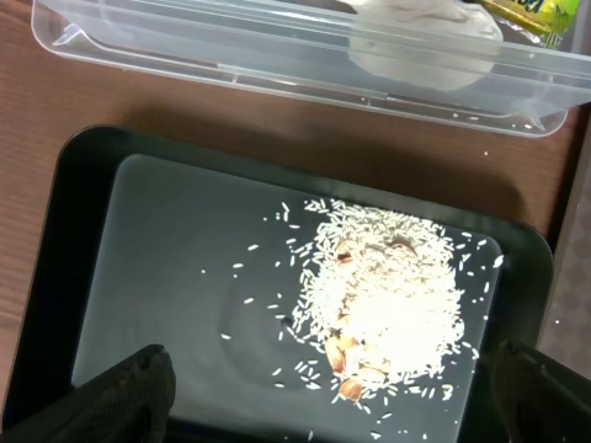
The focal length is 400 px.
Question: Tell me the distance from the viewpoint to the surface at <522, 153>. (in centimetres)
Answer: 24.1 centimetres.

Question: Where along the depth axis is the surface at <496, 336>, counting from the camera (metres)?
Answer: 0.239 metres.

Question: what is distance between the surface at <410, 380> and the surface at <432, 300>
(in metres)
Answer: 0.053 metres.

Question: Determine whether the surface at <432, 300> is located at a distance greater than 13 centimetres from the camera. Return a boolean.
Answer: True

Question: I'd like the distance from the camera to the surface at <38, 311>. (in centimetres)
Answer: 22.5 centimetres.

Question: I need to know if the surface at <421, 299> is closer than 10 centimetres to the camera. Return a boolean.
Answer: False

